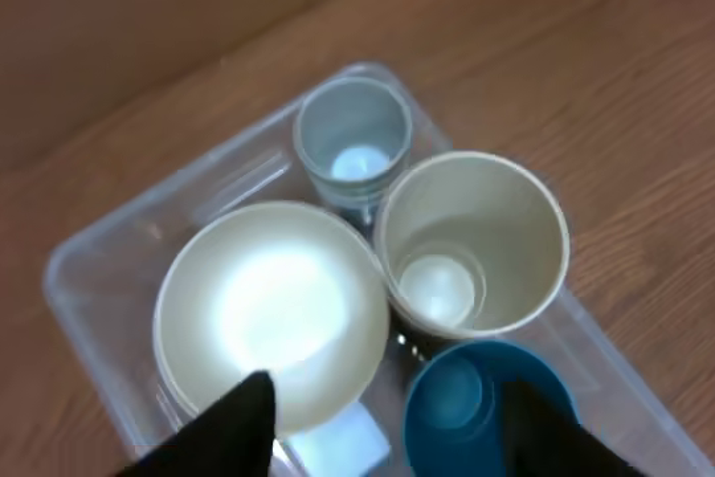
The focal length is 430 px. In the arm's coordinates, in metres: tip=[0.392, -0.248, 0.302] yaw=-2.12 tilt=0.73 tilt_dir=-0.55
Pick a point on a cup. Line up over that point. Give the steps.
Cup: pixel (352, 119)
Spot straight below the gripper: (386, 369)
Error right in the picture: about -0.027 m
Error up in the picture: about 0.175 m
Picture right, in the arm's axes = (cos(yaw), sin(yaw)) = (cos(-2.12), sin(-2.12)) = (-0.522, -0.853)
Picture up, in the arm's axes = (-sin(yaw), cos(yaw)) = (0.853, -0.522)
Move = error right * picture right + error up * picture up = -0.027 * (-0.522, -0.853) + 0.175 * (0.853, -0.522) = (0.163, -0.068) m
Goal = tip + move = (0.392, -0.248) + (0.163, -0.068) = (0.555, -0.316) m
Length of the move = sqrt(0.163^2 + (-0.068)^2) = 0.177 m
Lined up before the move (within 0.02 m)? 0.177 >= 0.02, so no
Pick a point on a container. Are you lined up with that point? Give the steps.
Container: pixel (107, 265)
Spot straight below the gripper: (386, 369)
Error right in the picture: about -0.207 m
Error up in the picture: about 0.072 m
Picture right, in the arm's axes = (cos(yaw), sin(yaw)) = (cos(-2.12), sin(-2.12)) = (-0.522, -0.853)
Picture up, in the arm's axes = (-sin(yaw), cos(yaw)) = (0.853, -0.522)
Move = error right * picture right + error up * picture up = -0.207 * (-0.522, -0.853) + 0.072 * (0.853, -0.522) = (0.169, 0.139) m
Goal = tip + move = (0.392, -0.248) + (0.169, 0.139) = (0.561, -0.109) m
Length of the move = sqrt(0.169^2 + 0.139^2) = 0.219 m
Lined up (within 0.02 m)? 0.219 >= 0.02, so no
